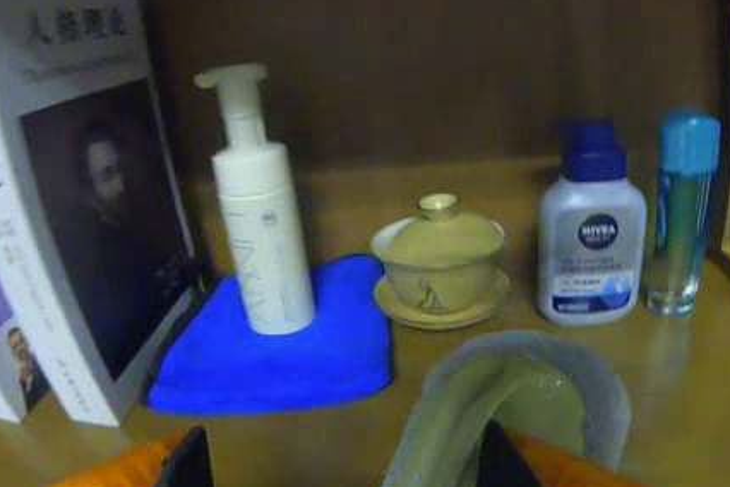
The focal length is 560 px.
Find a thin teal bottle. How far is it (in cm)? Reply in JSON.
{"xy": [686, 129], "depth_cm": 25.9}
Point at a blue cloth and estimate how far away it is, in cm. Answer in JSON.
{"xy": [228, 372], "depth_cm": 28.8}
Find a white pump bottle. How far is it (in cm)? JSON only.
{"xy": [259, 210], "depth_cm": 30.6}
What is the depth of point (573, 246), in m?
0.297
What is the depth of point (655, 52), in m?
0.326
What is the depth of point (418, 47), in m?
0.354
